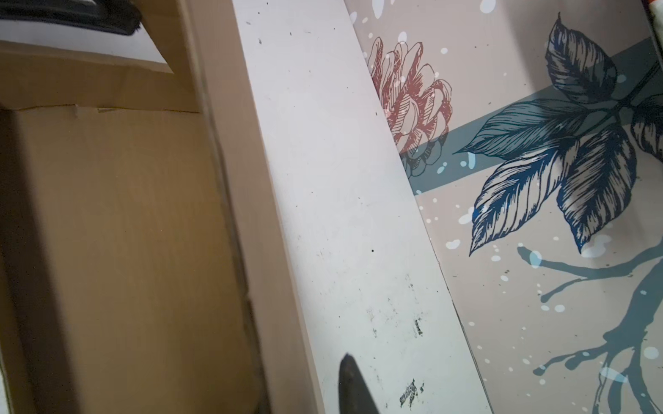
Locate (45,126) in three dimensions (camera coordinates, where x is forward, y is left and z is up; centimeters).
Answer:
(18.2, 19.4, 5.1)

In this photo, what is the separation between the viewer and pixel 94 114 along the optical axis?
0.201 meters

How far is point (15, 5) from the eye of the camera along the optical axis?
0.372ft

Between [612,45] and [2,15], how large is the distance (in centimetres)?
61.1

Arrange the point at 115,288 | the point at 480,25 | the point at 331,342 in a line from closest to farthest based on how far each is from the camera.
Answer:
the point at 115,288
the point at 331,342
the point at 480,25

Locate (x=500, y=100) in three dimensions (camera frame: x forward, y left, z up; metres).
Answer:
(0.496, -0.281, 0.167)

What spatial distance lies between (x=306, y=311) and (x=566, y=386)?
53.5 centimetres

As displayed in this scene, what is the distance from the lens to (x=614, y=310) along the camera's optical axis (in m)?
0.476

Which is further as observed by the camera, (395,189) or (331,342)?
(395,189)

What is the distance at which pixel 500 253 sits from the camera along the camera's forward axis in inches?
21.81

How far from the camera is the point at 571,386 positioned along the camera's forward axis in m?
0.534

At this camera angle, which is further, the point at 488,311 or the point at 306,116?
the point at 488,311

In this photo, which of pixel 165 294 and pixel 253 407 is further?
pixel 253 407

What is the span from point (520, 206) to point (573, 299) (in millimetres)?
167

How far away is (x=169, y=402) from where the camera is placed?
0.666 ft

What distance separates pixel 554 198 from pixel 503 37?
0.258m

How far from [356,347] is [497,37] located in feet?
1.631

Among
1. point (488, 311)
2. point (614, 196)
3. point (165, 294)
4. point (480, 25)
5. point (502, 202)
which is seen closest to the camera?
point (165, 294)

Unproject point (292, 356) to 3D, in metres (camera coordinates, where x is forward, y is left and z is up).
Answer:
(0.073, 0.010, -0.036)

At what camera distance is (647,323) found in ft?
1.496

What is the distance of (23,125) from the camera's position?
0.175 metres

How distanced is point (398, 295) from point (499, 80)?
0.371 metres

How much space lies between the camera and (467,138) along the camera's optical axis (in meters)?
0.538
